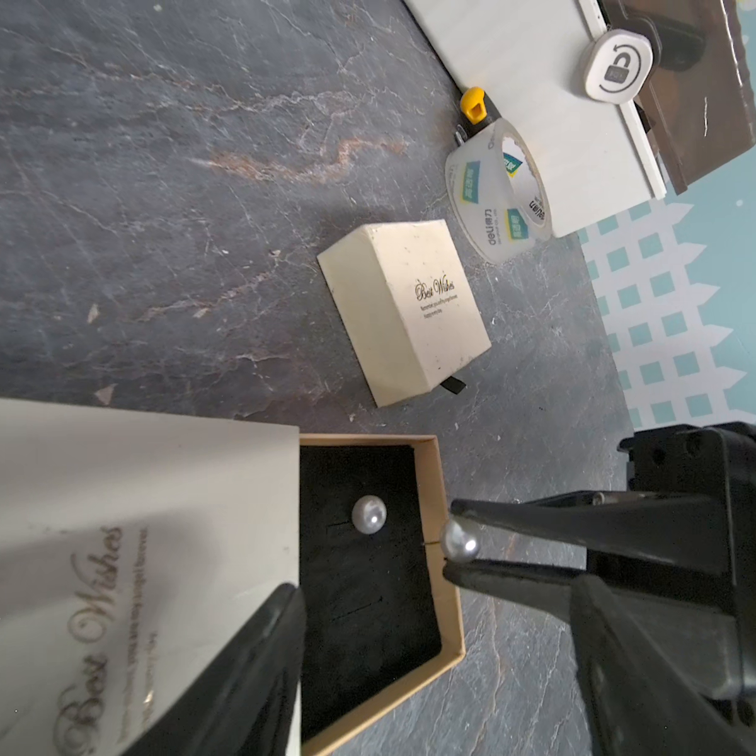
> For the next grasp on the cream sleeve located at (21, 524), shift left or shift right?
Easy: left.
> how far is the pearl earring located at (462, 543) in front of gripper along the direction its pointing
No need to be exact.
3 cm more.
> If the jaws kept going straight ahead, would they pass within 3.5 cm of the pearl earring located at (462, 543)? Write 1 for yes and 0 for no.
1
